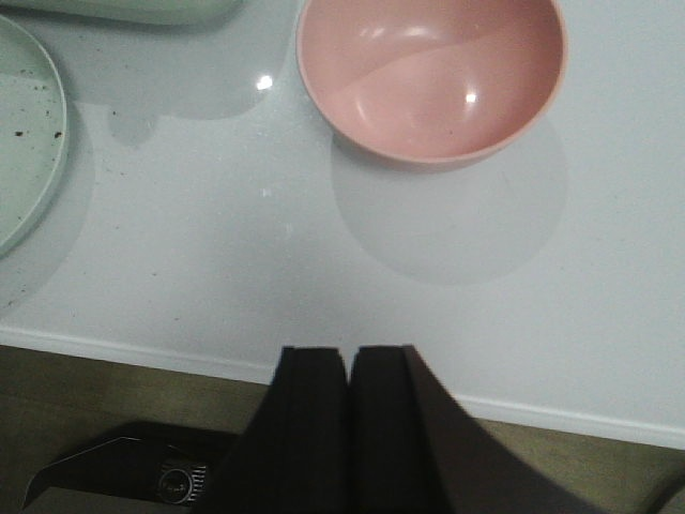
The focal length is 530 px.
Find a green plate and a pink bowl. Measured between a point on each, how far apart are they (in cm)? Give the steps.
Green plate: at (34, 133), depth ~ 31.8 cm
Pink bowl: at (426, 80), depth ~ 31.2 cm
Gap in the image plane ~ 23.5 cm
Depth gap = 31.8 - 31.2 = 0.6 cm
Total distance = sqrt(gap in the image plane**2 + depth gap**2) = sqrt(23.5**2 + 0.6**2) = 23.5 cm
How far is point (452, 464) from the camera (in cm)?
7.2
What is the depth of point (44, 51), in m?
0.31
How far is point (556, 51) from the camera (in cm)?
25.9
